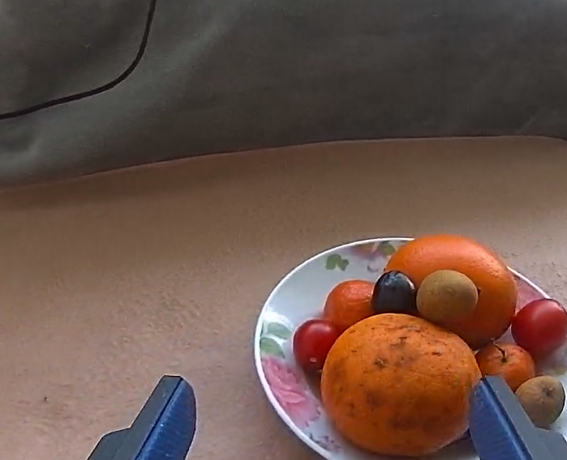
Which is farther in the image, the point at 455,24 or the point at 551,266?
the point at 455,24

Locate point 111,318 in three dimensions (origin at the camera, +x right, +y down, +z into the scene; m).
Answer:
(-0.107, 0.054, 0.293)

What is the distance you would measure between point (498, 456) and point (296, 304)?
0.195 m

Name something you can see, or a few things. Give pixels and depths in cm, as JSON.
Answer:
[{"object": "peach cloth", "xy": [19, 324], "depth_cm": 28.4}, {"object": "grey blanket", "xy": [213, 57], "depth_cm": 36.0}, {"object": "flowered white plate", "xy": [284, 374], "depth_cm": 23.7}]

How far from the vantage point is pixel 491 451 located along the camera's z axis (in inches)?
3.58

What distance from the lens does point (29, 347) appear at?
26.9 centimetres

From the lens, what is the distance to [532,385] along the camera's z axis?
20.7cm

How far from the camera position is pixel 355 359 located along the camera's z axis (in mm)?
200

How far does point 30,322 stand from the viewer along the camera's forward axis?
28.5 cm

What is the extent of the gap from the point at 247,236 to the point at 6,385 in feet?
0.644

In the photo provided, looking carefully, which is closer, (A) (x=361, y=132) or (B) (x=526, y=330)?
(B) (x=526, y=330)

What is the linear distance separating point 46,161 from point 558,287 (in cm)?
40.9

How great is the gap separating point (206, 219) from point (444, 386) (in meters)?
0.239

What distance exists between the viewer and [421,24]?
0.394 metres

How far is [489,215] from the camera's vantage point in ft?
1.288

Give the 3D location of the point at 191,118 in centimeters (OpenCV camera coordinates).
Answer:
(-7.3, -8.8, 38.2)

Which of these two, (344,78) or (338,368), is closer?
(338,368)

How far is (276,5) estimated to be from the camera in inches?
13.88
